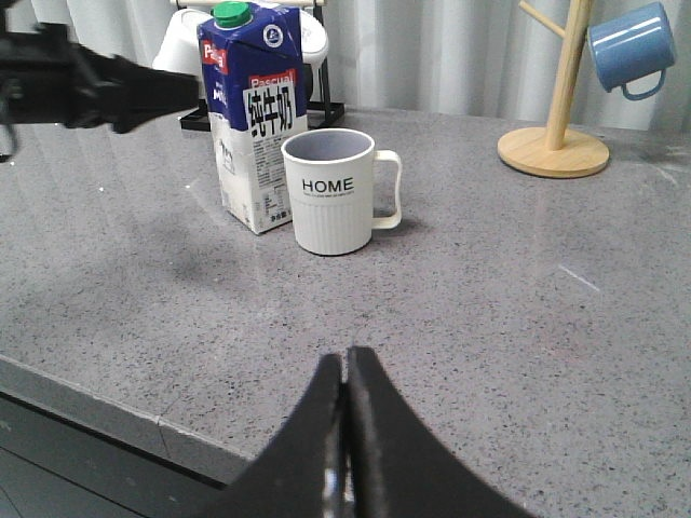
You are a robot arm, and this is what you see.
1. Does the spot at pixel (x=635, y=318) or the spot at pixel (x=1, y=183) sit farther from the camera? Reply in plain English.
The spot at pixel (x=1, y=183) is more distant.
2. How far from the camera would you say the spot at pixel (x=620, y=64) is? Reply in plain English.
Estimated at 19 inches.
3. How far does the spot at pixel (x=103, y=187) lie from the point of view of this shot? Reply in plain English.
Looks like 26 inches.
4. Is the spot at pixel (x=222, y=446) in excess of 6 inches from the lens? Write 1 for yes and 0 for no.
1
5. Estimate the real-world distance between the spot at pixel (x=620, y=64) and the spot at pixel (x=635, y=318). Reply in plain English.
About 10 inches, straight-line.
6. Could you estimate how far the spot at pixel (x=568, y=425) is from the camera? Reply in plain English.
I'd estimate 12 inches.
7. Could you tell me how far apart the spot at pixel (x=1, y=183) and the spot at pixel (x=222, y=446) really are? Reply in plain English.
Looks like 23 inches.
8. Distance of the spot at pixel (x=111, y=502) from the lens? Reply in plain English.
It's about 17 inches away.
